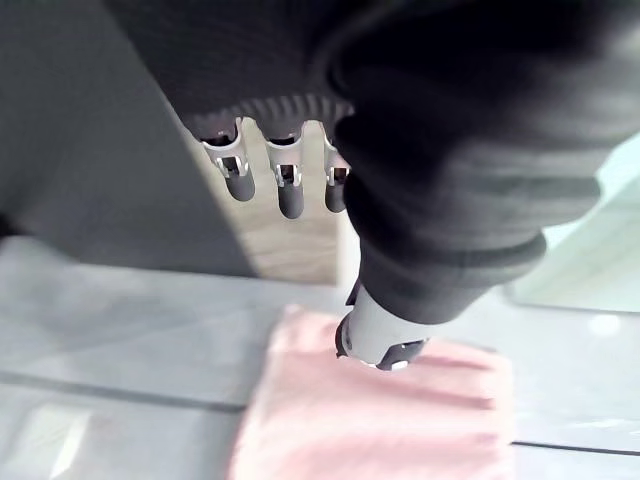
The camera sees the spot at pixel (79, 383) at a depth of 50.2 centimetres.
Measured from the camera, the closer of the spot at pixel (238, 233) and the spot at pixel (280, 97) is the spot at pixel (280, 97).
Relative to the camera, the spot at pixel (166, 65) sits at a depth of 7.6 centimetres.
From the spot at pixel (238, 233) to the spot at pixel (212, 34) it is 46.5 centimetres.
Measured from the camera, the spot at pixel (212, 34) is 6.6 centimetres away.
